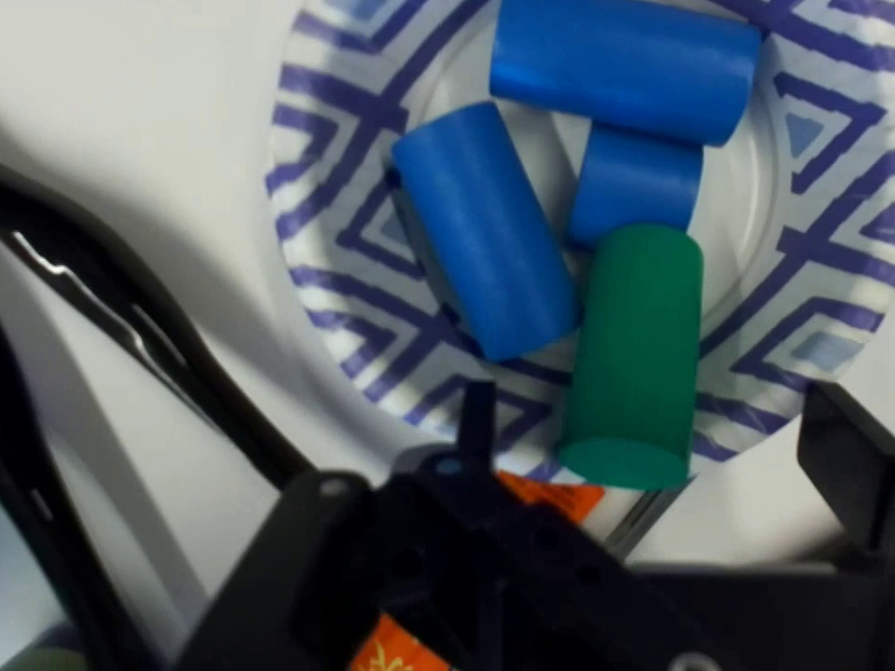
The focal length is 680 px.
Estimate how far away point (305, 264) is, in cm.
16.2
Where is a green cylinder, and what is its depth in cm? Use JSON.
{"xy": [635, 363], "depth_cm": 15.3}
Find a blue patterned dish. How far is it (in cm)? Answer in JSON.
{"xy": [850, 177], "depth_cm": 16.4}
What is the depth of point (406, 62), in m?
0.17
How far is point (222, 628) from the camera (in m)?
0.08
